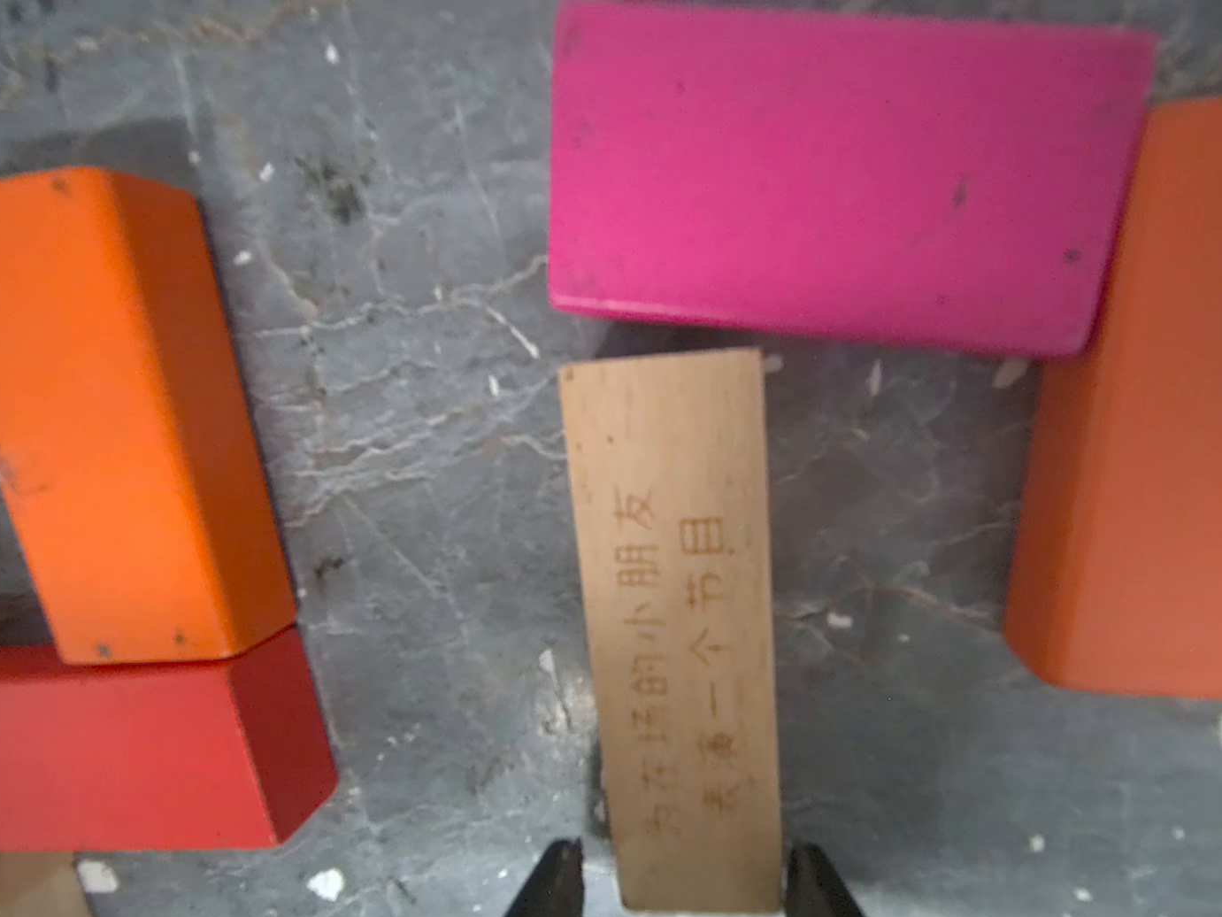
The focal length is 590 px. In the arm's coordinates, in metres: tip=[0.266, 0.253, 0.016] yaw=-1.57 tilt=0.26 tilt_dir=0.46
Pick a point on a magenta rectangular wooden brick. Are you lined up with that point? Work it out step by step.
Magenta rectangular wooden brick: at (814, 174)
Spot straight below the gripper: (695, 871)
Offset right in the picture ≈ 0.013 m
Offset up in the picture ≈ 0.093 m
Picture right, in the arm's axes = (cos(yaw), sin(yaw)) = (cos(-1.57), sin(-1.57)) = (0.001, -1.000)
Picture up, in the arm's axes = (-sin(yaw), cos(yaw)) = (1.000, 0.001)
Move = offset right · picture right + offset up · picture up = 0.013 · (0.001, -1.000) + 0.093 · (1.000, 0.001) = (0.093, -0.013) m
New position = tip + move = (0.266, 0.253) + (0.093, -0.013) = (0.359, 0.240) m
Length of the move = √(0.093² + (-0.013)²) = 0.094 m
Lined up (within 0.02 m)? 0.094 ≥ 0.02, so no
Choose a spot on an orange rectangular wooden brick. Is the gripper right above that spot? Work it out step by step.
Orange rectangular wooden brick: at (65, 259)
Spot straight below the gripper: (695, 871)
Offset right in the picture ≈ -0.082 m
Offset up in the picture ≈ 0.086 m
Picture right, in the arm's axes = (cos(yaw), sin(yaw)) = (cos(-1.57), sin(-1.57)) = (0.001, -1.000)
Picture up, in the arm's axes = (-sin(yaw), cos(yaw)) = (1.000, 0.001)
Move = offset right · picture right + offset up · picture up = -0.082 · (0.001, -1.000) + 0.086 · (1.000, 0.001) = (0.086, 0.082) m
New position = tip + move = (0.266, 0.253) + (0.086, 0.082) = (0.352, 0.335) m
Length of the move = √(0.086² + 0.082²) = 0.119 m
Lined up (within 0.02 m)? 0.119 ≥ 0.02, so no
